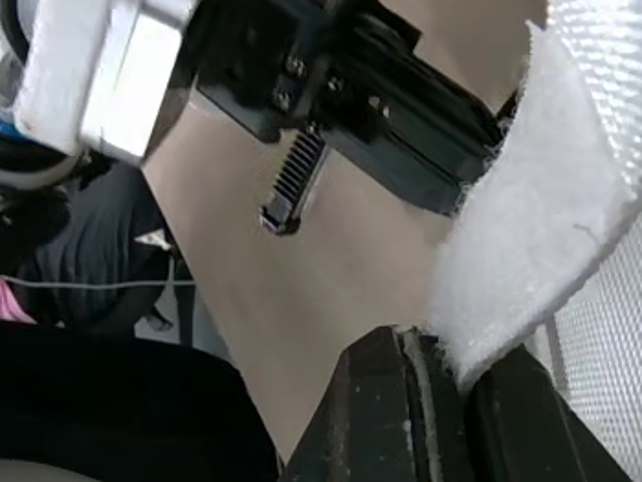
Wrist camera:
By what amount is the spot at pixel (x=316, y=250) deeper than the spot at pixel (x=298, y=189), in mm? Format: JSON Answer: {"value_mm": 56}
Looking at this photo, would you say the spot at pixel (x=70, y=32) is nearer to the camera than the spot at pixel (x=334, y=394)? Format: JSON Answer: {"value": false}
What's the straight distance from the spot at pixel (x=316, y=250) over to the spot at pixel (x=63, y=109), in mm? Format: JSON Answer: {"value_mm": 154}
